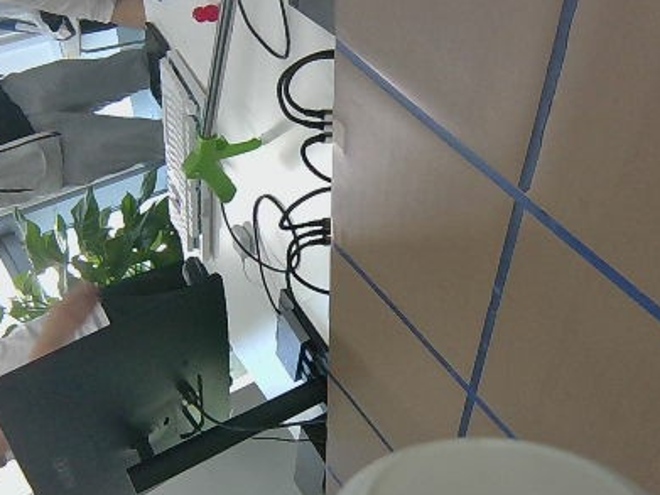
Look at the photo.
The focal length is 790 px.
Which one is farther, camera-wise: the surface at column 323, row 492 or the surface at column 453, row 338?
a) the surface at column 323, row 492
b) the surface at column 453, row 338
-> a
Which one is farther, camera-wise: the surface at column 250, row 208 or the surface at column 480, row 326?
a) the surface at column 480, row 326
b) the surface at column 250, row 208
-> b
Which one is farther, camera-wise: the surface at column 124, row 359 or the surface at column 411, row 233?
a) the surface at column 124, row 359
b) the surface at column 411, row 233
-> a
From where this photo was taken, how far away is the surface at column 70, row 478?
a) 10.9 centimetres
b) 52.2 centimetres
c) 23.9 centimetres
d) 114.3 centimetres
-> d
